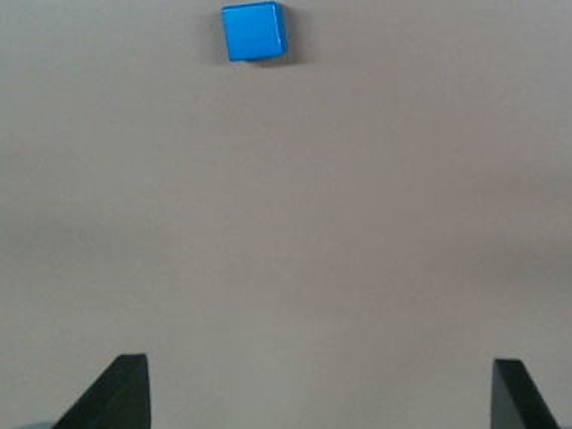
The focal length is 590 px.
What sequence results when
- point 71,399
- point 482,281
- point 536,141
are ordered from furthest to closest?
point 71,399
point 482,281
point 536,141

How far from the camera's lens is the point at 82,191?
64.8cm

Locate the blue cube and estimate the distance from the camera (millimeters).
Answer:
(254,32), 528 millimeters

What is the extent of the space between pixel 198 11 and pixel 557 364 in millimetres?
550

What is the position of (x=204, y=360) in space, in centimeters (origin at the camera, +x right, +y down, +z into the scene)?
(-8.9, 16.3, 69.6)

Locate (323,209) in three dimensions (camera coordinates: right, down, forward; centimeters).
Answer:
(4.1, -0.6, 62.3)

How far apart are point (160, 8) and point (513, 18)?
0.348m

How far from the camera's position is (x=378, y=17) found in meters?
0.554

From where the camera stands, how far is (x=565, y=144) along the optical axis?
0.571 m

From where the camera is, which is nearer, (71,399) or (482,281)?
(482,281)

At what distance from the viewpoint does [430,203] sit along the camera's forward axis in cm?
60.7

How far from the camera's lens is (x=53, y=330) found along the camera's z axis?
27.77 inches

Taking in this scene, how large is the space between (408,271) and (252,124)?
22.9cm

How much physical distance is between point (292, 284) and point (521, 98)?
0.314 m

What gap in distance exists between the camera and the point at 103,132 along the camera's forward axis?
24.57 inches

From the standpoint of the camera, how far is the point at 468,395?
675 millimetres

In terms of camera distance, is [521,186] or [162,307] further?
[162,307]

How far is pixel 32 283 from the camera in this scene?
0.689m
